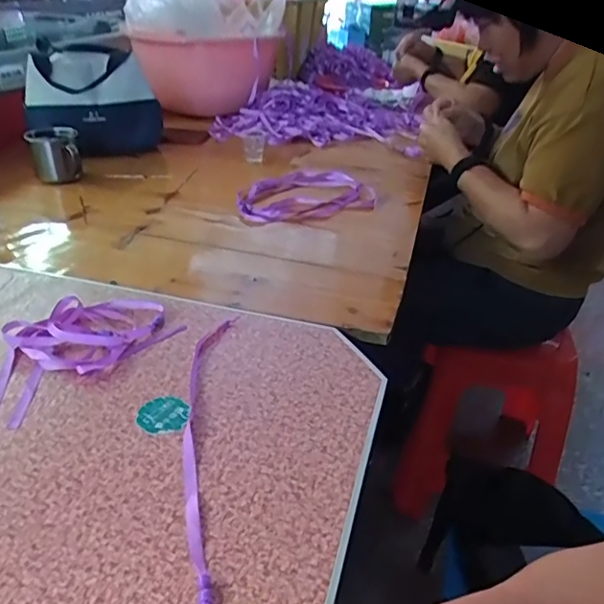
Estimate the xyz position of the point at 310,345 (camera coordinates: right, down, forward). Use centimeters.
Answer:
(0.8, 4.5, 55.8)

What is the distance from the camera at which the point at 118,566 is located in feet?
1.16

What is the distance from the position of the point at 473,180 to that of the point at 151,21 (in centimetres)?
86.6

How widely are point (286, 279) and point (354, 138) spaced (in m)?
0.71

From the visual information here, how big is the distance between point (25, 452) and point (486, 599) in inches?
13.98

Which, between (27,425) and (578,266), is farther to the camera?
(578,266)

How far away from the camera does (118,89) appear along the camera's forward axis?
1.03m

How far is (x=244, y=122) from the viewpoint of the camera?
1.30 m

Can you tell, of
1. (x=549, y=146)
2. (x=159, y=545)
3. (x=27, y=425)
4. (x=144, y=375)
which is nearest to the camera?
(x=159, y=545)

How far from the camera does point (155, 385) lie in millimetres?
504

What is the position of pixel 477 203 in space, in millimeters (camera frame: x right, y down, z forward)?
(278, -155, 845)

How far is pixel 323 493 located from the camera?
1.335ft

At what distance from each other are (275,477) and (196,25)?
127.9 centimetres

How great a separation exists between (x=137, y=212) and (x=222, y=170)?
0.985ft

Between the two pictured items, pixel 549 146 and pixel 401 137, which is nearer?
pixel 549 146

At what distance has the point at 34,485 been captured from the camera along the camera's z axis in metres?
0.41

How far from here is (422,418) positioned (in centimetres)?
122.7

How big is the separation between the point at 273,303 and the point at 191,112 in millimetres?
943

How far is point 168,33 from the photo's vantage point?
122.8 cm

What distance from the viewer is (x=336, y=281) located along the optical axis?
66.8 cm

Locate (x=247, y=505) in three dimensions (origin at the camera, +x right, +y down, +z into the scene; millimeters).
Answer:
(-40, 151, 396)

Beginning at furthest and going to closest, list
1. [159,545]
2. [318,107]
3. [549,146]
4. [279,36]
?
[279,36] > [318,107] > [549,146] > [159,545]
